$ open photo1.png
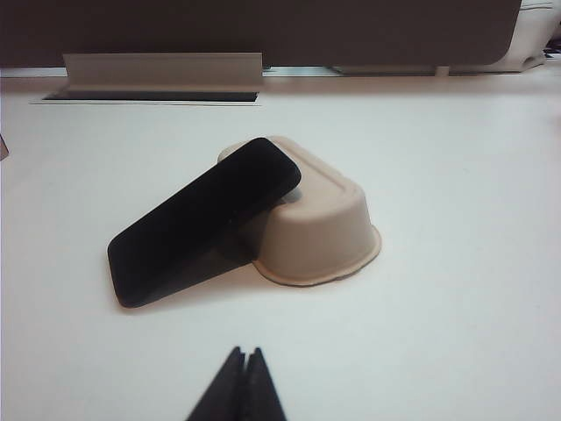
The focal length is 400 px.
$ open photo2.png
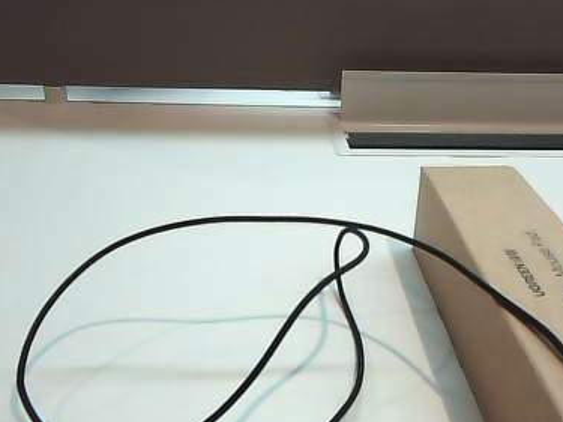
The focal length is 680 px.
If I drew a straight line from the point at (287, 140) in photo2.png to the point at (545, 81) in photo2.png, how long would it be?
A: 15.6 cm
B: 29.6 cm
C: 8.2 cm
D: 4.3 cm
B
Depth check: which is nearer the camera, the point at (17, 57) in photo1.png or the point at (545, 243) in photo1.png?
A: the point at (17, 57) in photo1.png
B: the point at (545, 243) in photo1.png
B
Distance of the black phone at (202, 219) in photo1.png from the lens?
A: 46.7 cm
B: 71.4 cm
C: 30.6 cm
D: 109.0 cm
C
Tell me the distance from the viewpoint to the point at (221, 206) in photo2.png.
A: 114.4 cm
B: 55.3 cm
B
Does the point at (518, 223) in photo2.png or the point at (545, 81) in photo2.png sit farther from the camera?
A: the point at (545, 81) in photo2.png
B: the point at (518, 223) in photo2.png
A
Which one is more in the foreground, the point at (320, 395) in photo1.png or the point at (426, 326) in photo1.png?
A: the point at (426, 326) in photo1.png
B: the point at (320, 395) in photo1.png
B
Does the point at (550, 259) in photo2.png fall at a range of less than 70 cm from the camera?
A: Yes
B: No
A
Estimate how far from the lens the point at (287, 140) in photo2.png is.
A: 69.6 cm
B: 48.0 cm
A
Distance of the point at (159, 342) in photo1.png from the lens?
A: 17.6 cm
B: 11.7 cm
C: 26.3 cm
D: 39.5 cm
C
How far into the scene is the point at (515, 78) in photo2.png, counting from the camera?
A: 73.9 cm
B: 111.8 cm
A
